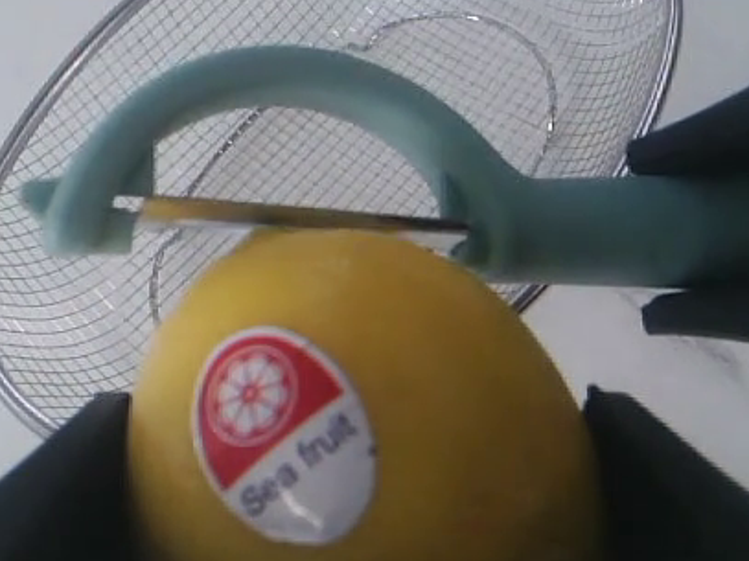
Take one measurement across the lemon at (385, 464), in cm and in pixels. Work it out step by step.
True size ≈ 5.4 cm
Edges: (129, 464), (595, 464)
Apparent size = 595 - 129 = 466 px
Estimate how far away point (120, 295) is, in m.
0.39
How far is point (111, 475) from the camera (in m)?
0.10
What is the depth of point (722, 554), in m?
0.09
